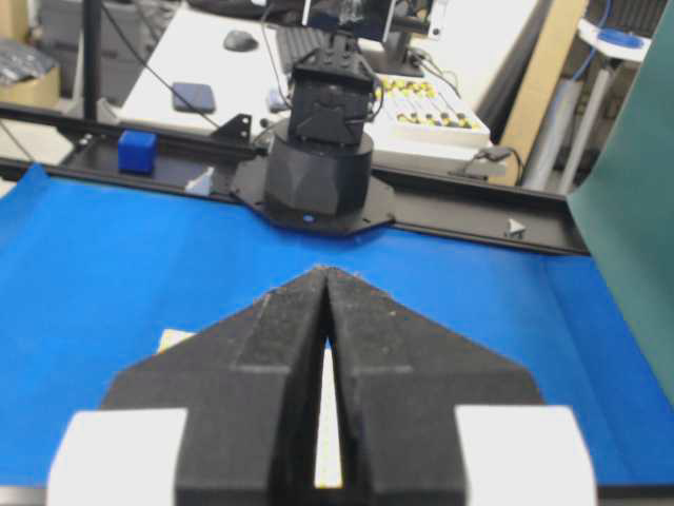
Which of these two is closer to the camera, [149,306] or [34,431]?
[34,431]

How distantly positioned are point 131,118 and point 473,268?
0.59 meters

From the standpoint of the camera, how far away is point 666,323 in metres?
0.56

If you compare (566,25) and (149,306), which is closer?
(149,306)

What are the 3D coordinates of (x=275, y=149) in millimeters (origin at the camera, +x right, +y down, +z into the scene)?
(-68, -135, 814)

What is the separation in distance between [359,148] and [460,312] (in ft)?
0.76

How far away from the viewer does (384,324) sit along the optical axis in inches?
4.13

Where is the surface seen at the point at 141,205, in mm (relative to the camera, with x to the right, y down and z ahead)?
(-230, -70, 824)

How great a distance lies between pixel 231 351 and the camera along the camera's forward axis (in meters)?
0.09

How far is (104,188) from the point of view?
2.783 ft

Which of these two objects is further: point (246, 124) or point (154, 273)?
point (246, 124)

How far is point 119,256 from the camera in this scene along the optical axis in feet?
2.35

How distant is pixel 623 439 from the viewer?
58.3cm

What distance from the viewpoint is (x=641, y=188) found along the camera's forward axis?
63.4 centimetres

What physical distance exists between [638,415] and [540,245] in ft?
1.04

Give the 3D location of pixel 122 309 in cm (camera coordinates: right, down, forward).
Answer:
(-19.5, 4.3, 63.7)

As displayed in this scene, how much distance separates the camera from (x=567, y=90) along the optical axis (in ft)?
8.53

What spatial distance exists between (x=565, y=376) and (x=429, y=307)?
15.1cm

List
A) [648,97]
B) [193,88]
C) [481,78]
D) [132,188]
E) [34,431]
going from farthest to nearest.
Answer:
[481,78] > [193,88] > [132,188] > [648,97] > [34,431]

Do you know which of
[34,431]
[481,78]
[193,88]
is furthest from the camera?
[481,78]

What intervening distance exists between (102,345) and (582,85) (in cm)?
248.4

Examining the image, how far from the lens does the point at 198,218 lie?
815 millimetres

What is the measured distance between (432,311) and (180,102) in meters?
0.64
